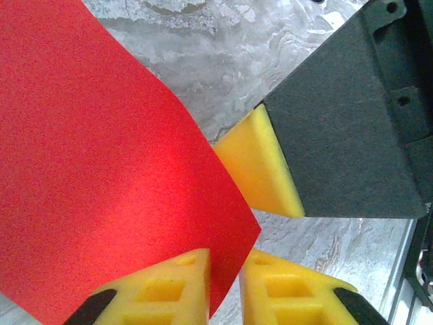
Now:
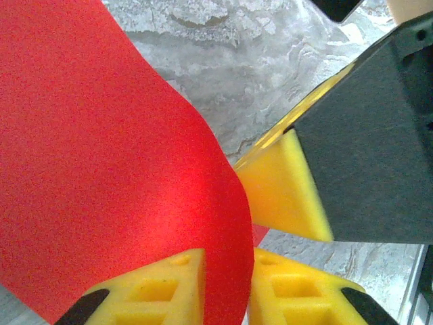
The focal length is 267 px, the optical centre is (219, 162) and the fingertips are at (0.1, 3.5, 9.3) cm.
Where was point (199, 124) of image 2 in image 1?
[178, 109]
